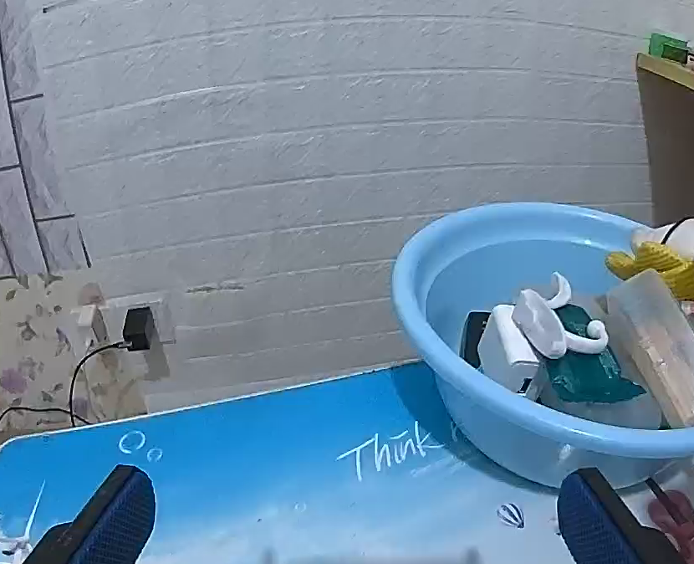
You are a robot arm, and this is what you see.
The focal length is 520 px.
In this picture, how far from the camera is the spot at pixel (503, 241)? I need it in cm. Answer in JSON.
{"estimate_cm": 39.1}
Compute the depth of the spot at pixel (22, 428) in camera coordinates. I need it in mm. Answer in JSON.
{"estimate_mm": 896}
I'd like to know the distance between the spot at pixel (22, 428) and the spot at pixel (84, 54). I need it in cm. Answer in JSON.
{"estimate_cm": 76.5}
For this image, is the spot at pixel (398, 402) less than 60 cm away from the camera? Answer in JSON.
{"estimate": true}
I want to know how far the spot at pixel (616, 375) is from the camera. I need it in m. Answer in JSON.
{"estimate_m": 0.234}
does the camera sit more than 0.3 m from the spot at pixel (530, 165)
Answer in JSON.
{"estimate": true}
